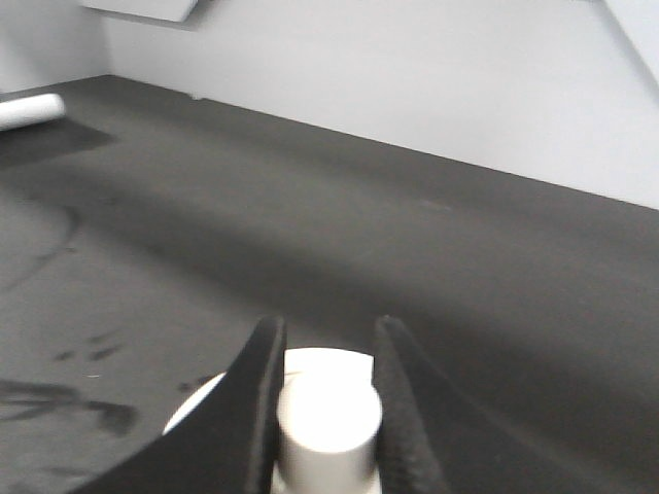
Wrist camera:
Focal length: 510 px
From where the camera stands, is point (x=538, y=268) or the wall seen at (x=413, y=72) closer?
Point (x=538, y=268)
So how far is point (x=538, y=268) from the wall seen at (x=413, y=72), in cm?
35.4 cm
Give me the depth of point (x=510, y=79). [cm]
65.8 cm
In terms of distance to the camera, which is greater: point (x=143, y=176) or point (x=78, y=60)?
Point (x=78, y=60)
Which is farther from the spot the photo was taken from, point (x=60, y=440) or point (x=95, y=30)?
Point (x=95, y=30)
